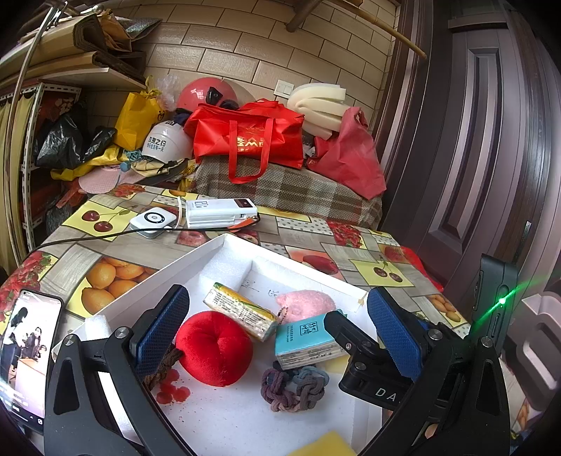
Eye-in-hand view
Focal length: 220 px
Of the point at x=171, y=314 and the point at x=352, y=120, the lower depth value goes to the point at x=171, y=314.
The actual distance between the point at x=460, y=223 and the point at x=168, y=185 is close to 1110 mm.
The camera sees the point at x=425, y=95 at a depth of 640 mm.
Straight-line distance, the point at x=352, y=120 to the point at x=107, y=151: 911 mm.
